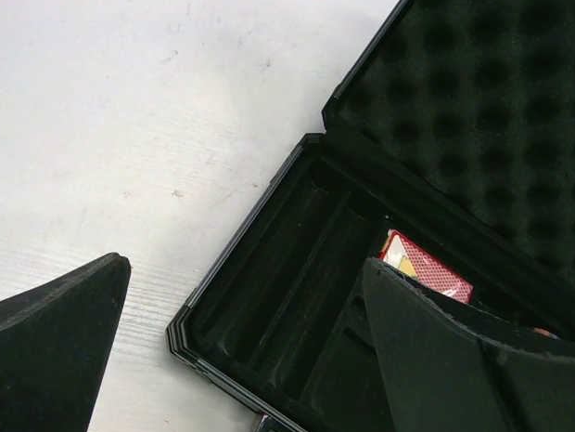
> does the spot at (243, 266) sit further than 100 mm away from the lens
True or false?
True.
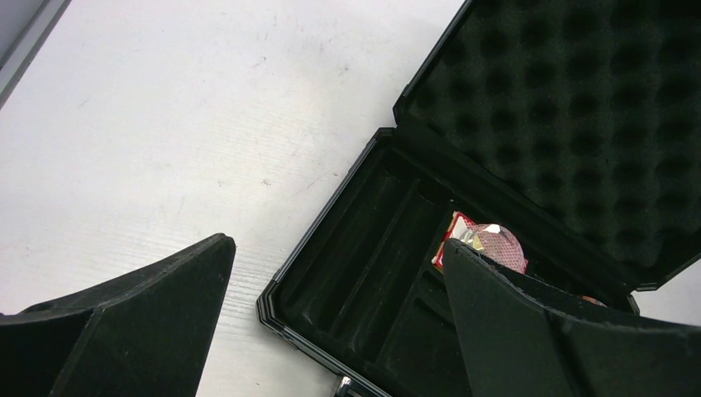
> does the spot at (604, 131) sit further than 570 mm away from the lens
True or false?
False.
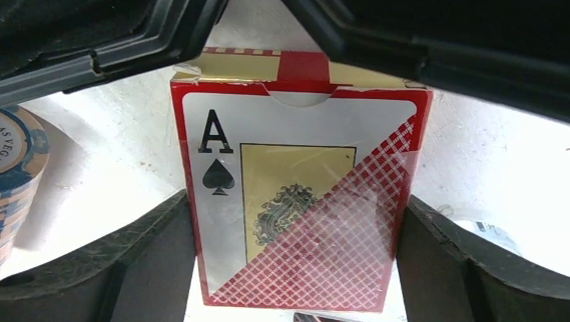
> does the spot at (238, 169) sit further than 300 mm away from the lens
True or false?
False.
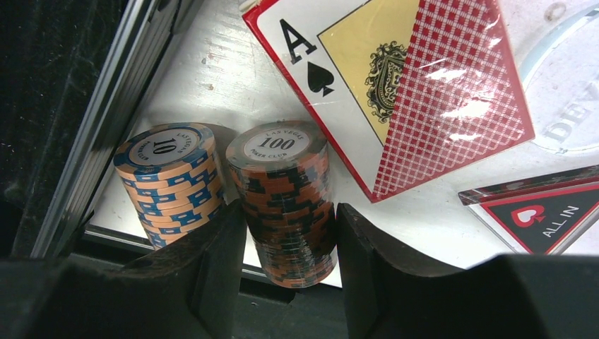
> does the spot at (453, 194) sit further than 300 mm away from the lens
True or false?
False.
